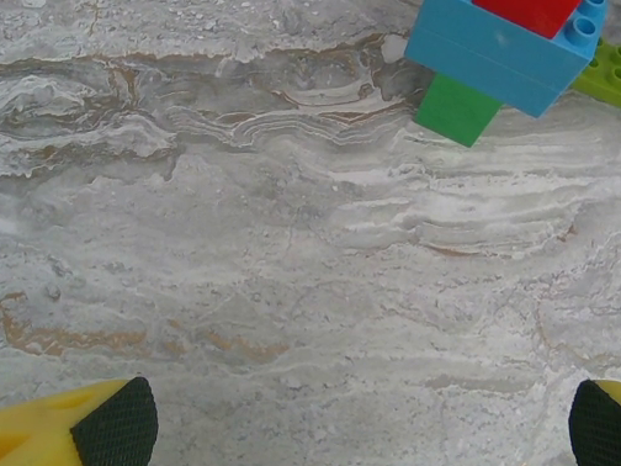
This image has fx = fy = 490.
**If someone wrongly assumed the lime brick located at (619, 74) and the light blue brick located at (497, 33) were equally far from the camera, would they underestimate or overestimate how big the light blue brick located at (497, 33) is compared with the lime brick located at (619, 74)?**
overestimate

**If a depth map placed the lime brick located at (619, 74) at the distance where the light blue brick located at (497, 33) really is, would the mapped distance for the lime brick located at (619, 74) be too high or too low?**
too low

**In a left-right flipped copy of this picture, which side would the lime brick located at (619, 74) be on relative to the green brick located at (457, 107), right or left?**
left

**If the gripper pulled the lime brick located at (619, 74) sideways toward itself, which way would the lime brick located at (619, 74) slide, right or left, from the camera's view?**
left

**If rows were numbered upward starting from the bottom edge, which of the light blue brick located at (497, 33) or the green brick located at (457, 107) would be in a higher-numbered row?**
the light blue brick

